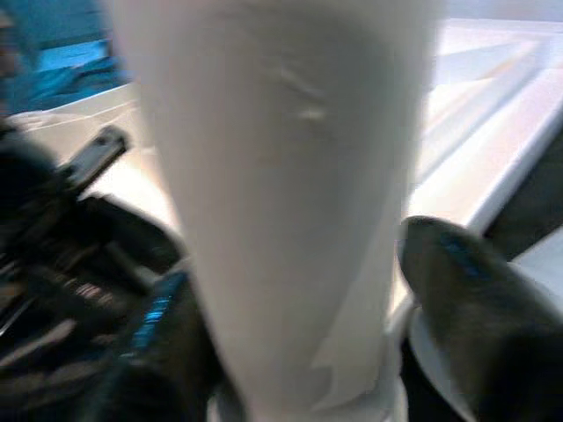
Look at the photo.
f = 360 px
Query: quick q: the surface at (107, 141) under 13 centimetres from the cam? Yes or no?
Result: no
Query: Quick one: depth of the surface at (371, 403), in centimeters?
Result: about 7.5 centimetres
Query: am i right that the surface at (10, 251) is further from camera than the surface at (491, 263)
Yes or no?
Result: yes
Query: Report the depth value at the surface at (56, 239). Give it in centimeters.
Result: about 13.4 centimetres
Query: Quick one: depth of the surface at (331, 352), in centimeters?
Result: about 6.5 centimetres
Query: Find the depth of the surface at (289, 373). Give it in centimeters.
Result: about 6.7 centimetres
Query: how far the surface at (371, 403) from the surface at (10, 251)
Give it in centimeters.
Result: about 12.5 centimetres
